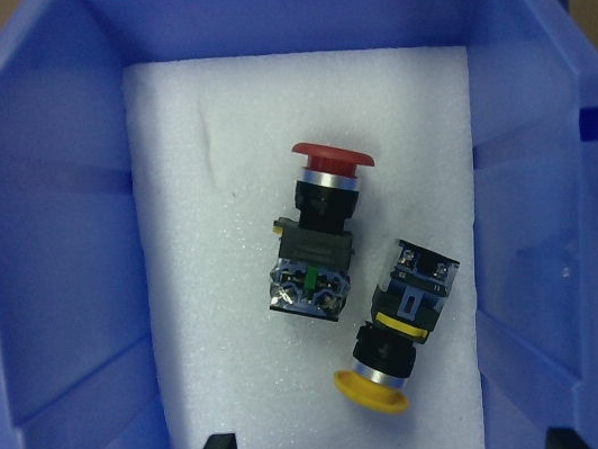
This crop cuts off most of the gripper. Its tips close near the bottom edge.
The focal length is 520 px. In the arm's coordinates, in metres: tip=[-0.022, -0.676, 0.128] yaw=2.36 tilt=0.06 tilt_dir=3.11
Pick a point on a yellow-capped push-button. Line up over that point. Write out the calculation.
Yellow-capped push-button: pixel (397, 325)
Going straight down, the gripper lands at: (366, 369)
Offset right in the picture ≈ 0.014 m
Offset up in the picture ≈ 0.021 m
Picture right, in the arm's axes = (cos(yaw), sin(yaw)) = (cos(2.36), sin(2.36)) = (-0.710, 0.704)
Picture up, in the arm's axes = (-sin(yaw), cos(yaw)) = (-0.704, -0.710)
Move = offset right × picture right + offset up × picture up = 0.014 × (-0.710, 0.704) + 0.021 × (-0.704, -0.710) = (-0.025, -0.005) m
Goal = tip + move = (-0.022, -0.676) + (-0.025, -0.005) = (-0.047, -0.681) m
Length of the move = √((-0.025)² + (-0.005)²) = 0.025 m
Lined up before moving (within 0.02 m)? 0.025 ≥ 0.02, so no
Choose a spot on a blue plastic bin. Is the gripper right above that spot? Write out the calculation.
Blue plastic bin: pixel (62, 268)
Going straight down, the gripper lands at: (366, 369)
Offset right in the picture ≈ -0.116 m
Offset up in the picture ≈ 0.053 m
Picture right, in the arm's axes = (cos(yaw), sin(yaw)) = (cos(2.36), sin(2.36)) = (-0.710, 0.704)
Picture up, in the arm's axes = (-sin(yaw), cos(yaw)) = (-0.704, -0.710)
Move = offset right × picture right + offset up × picture up = -0.116 × (-0.710, 0.704) + 0.053 × (-0.704, -0.710) = (0.045, -0.119) m
Goal = tip + move = (-0.022, -0.676) + (0.045, -0.119) = (0.023, -0.795) m
Length of the move = √(0.045² + (-0.119)²) = 0.127 m
Lined up (within 0.02 m)? 0.127 ≥ 0.02, so no
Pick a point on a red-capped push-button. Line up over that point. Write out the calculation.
Red-capped push-button: pixel (316, 240)
Going straight down, the gripper lands at: (366, 369)
Offset right in the picture ≈ -0.022 m
Offset up in the picture ≈ 0.060 m
Picture right, in the arm's axes = (cos(yaw), sin(yaw)) = (cos(2.36), sin(2.36)) = (-0.710, 0.704)
Picture up, in the arm's axes = (-sin(yaw), cos(yaw)) = (-0.704, -0.710)
Move = offset right × picture right + offset up × picture up = -0.022 × (-0.710, 0.704) + 0.060 × (-0.704, -0.710) = (-0.027, -0.058) m
Goal = tip + move = (-0.022, -0.676) + (-0.027, -0.058) = (-0.049, -0.734) m
Length of the move = √((-0.027)² + (-0.058)²) = 0.064 m
Lined up before moving (within 0.02 m)? 0.064 ≥ 0.02, so no
